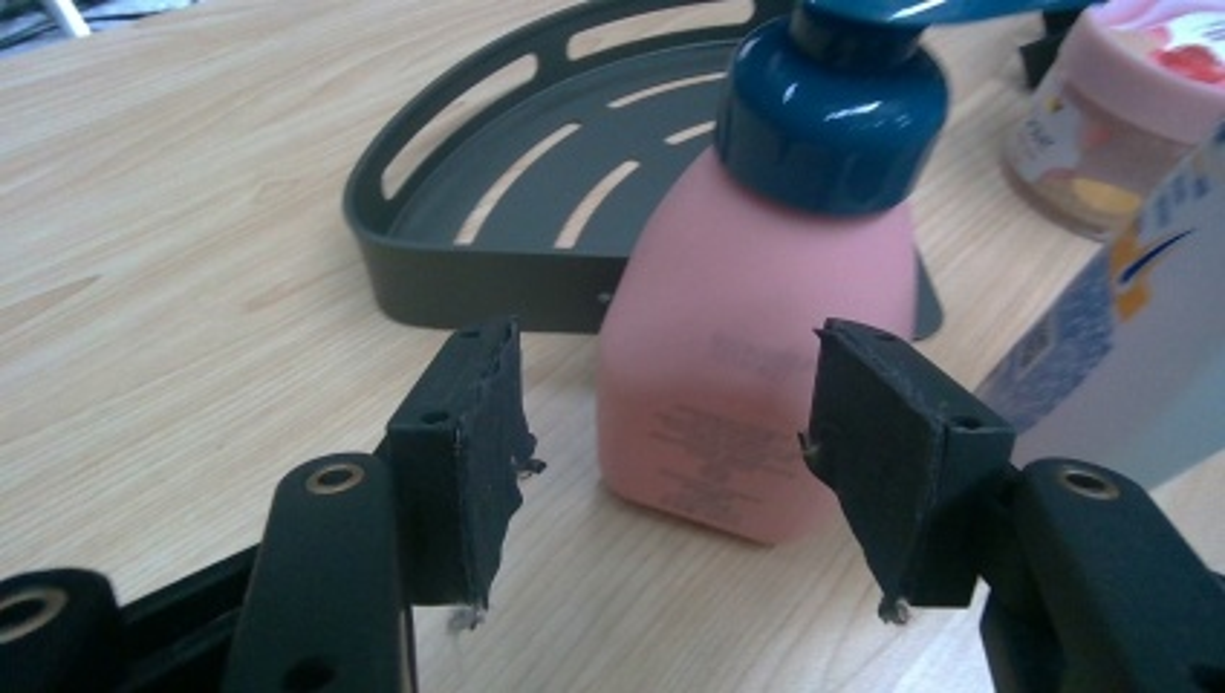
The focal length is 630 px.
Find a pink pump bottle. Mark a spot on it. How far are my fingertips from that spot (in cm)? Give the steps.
Where the fingertips would meet: pixel (666, 388), depth ≈ 11.4 cm
Pink pump bottle: pixel (775, 241), depth ≈ 11.7 cm
Forward = object depth - fingertip depth = 11.7 - 11.4 = 0.3 cm
Right of the fingertips ≈ 2.1 cm
Down from the fingertips ≈ -2.7 cm
Distance = √(forward² + right² + down²) = √(0.3² + 2.1² + (-2.7)²) = 3.4 cm
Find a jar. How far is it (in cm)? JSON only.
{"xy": [1128, 99], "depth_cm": 23.7}
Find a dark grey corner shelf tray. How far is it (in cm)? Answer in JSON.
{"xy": [576, 131], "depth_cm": 30.6}
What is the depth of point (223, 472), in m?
0.194
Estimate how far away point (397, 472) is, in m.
0.072
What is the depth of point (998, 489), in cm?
7.3
